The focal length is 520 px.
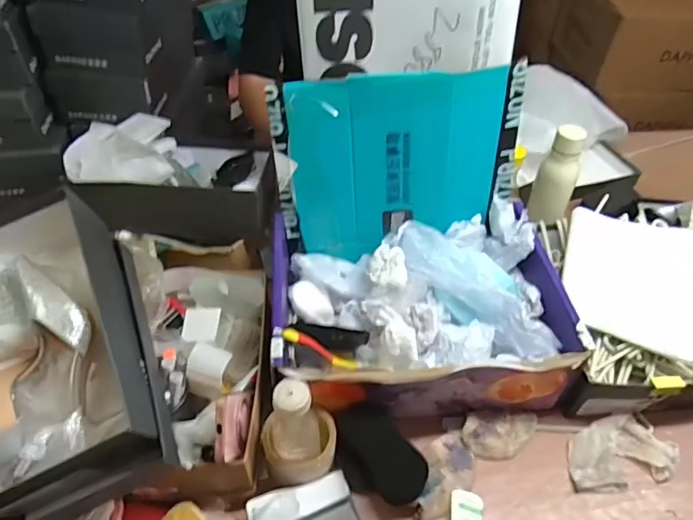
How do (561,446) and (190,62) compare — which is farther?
(190,62)

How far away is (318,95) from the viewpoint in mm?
708

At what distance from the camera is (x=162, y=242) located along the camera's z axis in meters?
0.802

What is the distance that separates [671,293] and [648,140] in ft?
2.344

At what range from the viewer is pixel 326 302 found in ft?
2.558

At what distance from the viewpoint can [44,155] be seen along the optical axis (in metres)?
0.890

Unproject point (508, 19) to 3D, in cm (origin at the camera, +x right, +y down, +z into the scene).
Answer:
(20.5, -30.5, 66.3)

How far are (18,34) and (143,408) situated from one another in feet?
2.111

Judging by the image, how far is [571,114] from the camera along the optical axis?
111.1 cm

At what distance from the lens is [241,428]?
2.012 ft

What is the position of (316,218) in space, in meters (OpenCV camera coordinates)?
(-0.047, -0.066, 0.829)

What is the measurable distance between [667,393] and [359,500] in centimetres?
42.6

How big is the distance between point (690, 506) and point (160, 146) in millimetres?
913

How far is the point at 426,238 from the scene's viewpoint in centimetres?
80.5

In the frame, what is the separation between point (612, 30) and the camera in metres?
2.009

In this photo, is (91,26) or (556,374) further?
(91,26)

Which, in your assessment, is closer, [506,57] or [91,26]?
[506,57]

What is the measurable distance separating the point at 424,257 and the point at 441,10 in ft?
1.088

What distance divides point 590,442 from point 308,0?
684 millimetres

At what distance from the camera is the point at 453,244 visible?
31.57 inches

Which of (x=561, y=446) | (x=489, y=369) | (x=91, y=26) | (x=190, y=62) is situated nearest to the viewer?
(x=489, y=369)

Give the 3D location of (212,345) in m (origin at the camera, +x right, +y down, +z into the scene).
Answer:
(-0.180, 0.114, 0.699)

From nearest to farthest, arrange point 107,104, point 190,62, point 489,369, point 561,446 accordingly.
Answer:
point 489,369 < point 561,446 < point 107,104 < point 190,62
